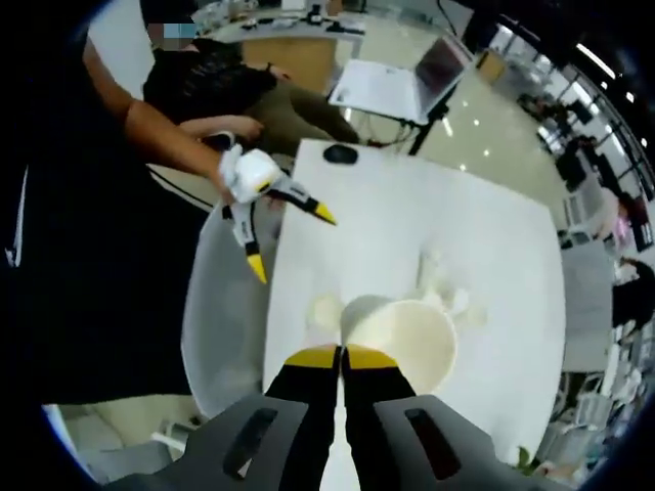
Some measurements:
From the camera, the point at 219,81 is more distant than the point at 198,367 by 28 centimeters.
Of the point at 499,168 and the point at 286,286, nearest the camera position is the point at 286,286.
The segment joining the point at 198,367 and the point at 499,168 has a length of 285 centimeters.
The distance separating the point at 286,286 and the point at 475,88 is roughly 449 centimeters.
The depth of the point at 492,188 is 64 centimeters.
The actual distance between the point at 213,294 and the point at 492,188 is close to 92 centimeters.
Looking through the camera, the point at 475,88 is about 252 centimeters away.
